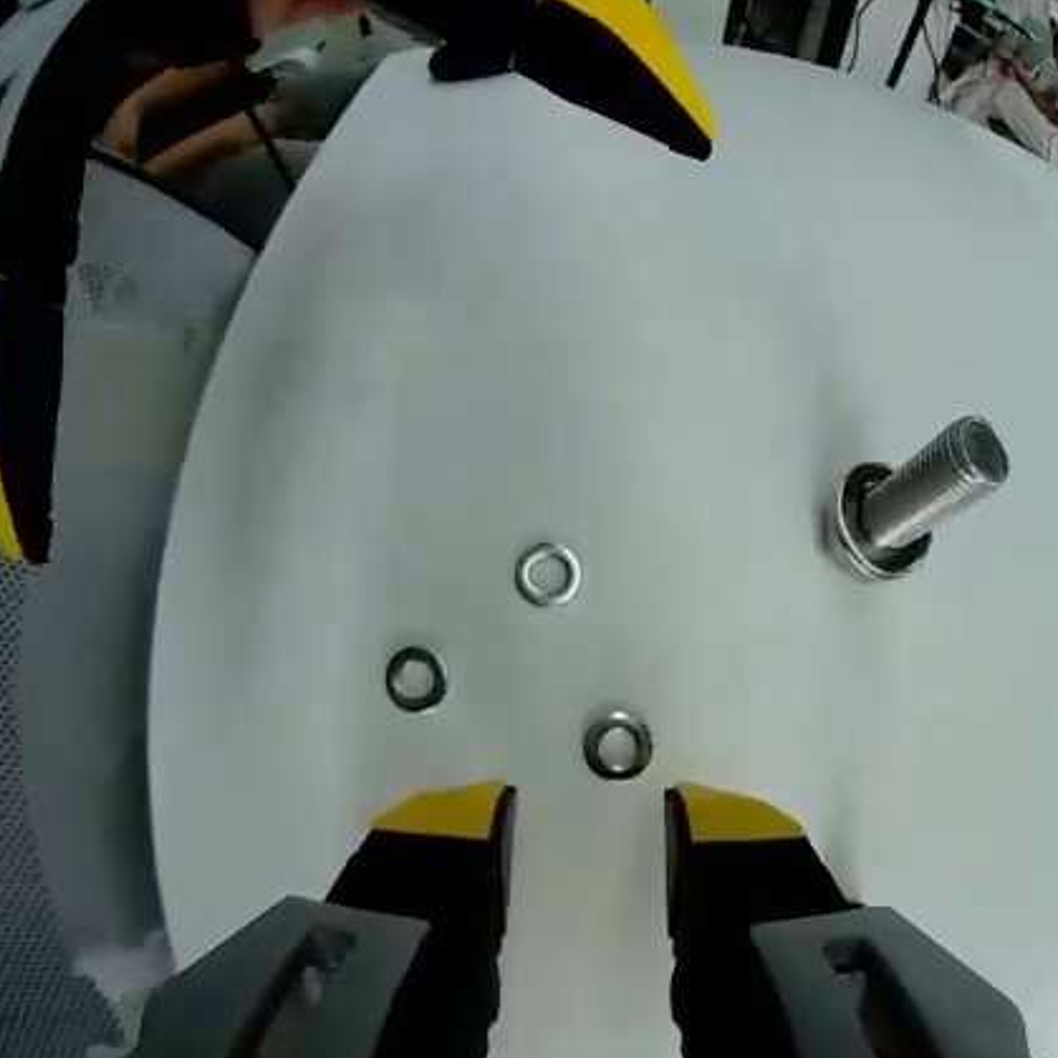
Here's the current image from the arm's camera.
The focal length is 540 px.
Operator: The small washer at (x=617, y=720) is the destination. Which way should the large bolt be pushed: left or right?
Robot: Left
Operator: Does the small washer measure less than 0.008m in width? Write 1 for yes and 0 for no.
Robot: 0
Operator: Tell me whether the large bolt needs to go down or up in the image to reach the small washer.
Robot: Down
